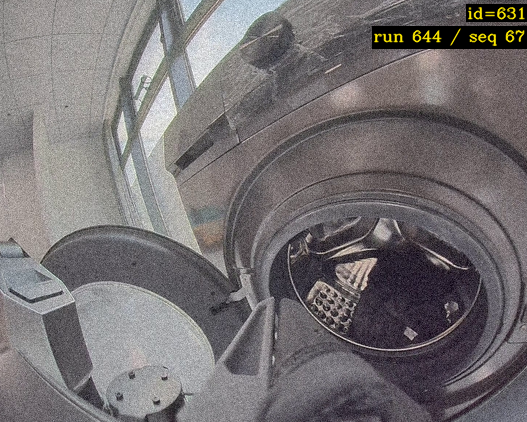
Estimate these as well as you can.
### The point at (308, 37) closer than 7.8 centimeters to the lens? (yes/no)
no

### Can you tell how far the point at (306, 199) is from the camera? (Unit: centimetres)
19.9 centimeters

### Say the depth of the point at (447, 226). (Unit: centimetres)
11.5 centimeters

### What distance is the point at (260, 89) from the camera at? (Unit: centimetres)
17.4 centimeters

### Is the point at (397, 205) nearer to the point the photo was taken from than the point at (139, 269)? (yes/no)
yes

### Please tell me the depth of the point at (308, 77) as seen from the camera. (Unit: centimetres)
14.2 centimeters

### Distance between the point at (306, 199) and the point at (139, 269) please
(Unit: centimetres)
26.0 centimeters

